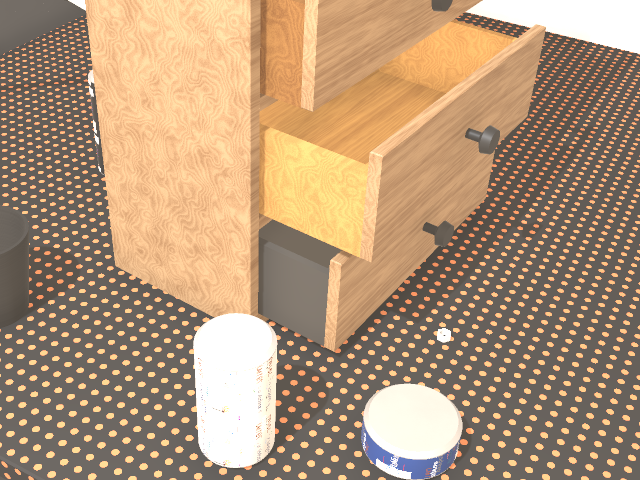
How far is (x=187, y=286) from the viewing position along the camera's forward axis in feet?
2.933

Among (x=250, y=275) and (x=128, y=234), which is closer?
(x=250, y=275)

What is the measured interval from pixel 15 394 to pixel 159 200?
0.222m

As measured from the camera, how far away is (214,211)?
81.2cm

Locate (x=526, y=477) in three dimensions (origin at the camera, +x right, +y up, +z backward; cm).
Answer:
(17.6, -20.2, -74.9)

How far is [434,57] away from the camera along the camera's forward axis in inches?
39.47

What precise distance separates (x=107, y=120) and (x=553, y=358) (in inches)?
19.38

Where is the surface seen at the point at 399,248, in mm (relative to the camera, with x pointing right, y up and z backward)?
(80, -9, -884)

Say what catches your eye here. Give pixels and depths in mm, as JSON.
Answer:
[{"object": "can", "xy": [235, 389], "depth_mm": 681}]

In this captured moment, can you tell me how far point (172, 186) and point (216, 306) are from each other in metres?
0.133

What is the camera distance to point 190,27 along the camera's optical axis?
2.354ft

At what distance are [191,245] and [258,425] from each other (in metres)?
0.217

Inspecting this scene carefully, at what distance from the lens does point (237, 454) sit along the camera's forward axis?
2.385 feet

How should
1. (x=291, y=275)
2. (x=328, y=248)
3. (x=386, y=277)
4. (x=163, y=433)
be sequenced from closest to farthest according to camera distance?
(x=163, y=433)
(x=291, y=275)
(x=386, y=277)
(x=328, y=248)

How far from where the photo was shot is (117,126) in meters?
0.834

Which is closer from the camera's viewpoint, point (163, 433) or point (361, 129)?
point (163, 433)

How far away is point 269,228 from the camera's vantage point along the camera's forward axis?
99.5 centimetres

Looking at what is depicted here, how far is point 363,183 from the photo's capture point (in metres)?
0.719
